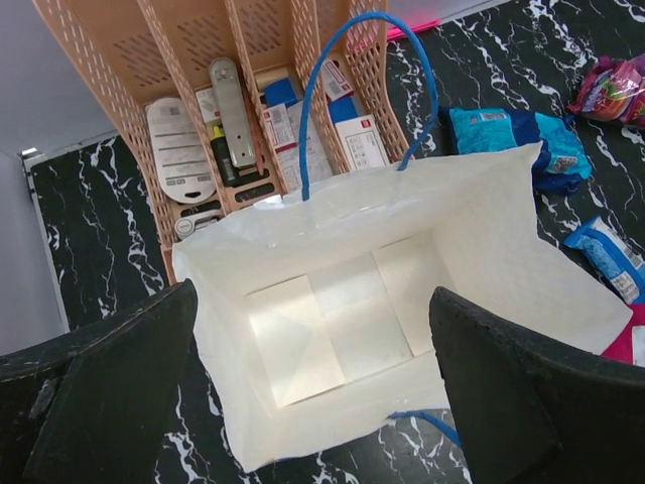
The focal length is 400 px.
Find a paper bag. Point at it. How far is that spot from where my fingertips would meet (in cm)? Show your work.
Where the fingertips would meet: pixel (310, 295), depth ≈ 14.9 cm
Paper bag: pixel (316, 286), depth ≈ 53.2 cm
Ahead = object depth - fingertip depth = 53.2 - 14.9 = 38.3 cm
Right of the fingertips ≈ 0.4 cm
Down from the fingertips ≈ 3.8 cm
Straight-line distance = √(ahead² + right² + down²) = √(38.3² + 0.4² + 3.8²) = 38.5 cm
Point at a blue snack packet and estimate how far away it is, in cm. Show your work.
Pixel: (621, 266)
Edge pixels: (601, 273), (628, 246)
Apparent size = √((628 - 601)² + (273 - 246)²) = 38 px
Actual size ≈ 5.2 cm
Depth = focal length · actual size / apparent size = 400 · 5.2 / 38 = 54.7 cm
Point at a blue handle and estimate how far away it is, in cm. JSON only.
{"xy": [375, 15], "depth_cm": 20.6}
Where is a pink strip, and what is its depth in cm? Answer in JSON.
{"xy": [435, 22], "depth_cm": 64.0}
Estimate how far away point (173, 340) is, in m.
0.13
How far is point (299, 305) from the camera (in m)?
0.53
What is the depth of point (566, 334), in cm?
28.3
